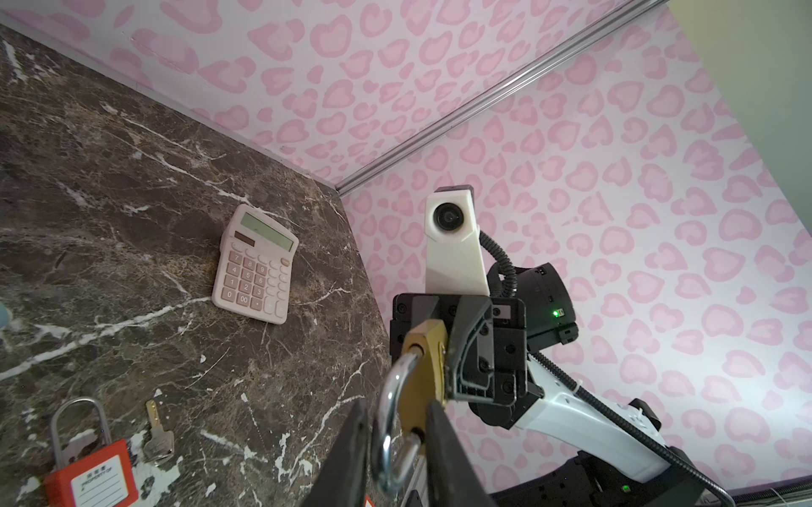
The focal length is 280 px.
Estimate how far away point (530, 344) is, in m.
0.28
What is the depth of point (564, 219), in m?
0.73
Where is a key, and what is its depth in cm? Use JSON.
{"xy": [159, 449], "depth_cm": 25.9}
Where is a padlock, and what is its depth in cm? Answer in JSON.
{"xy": [94, 481], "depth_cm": 20.6}
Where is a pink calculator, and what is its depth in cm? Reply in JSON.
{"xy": [258, 245], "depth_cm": 43.5}
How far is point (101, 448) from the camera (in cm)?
22.8
